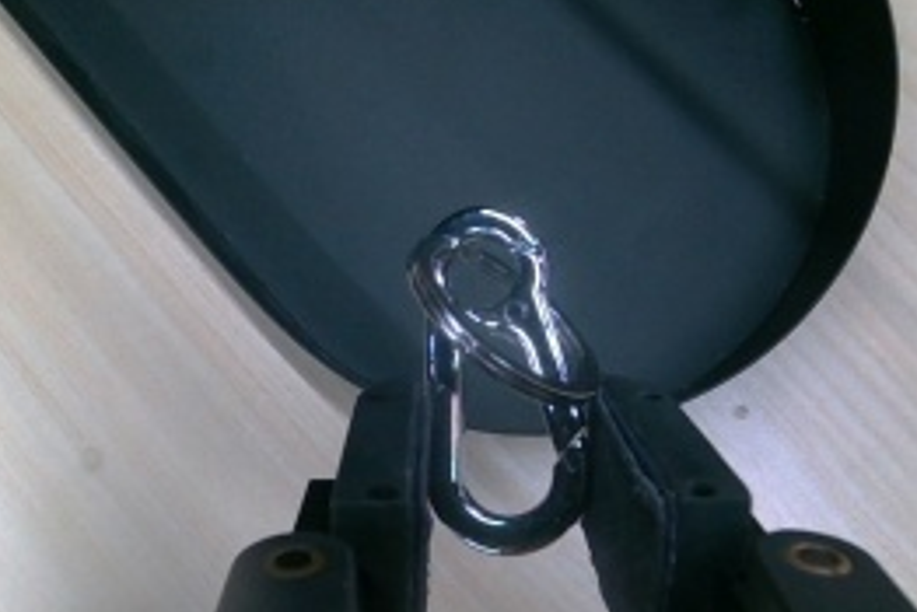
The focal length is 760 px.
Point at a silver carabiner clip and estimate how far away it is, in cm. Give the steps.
Position in the image: (509, 333)
Endpoints: (494, 212), (522, 550)
Size in the image = √((522 − 494)² + (550 − 212)²) = 339 px
Physical size ≈ 4.9 cm
Depth = focal length × physical size ÷ size in the image = 760 × 4.9 ÷ 339 = 11.0 cm
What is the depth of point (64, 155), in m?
0.20
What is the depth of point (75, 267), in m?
0.20
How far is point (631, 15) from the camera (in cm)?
19.2
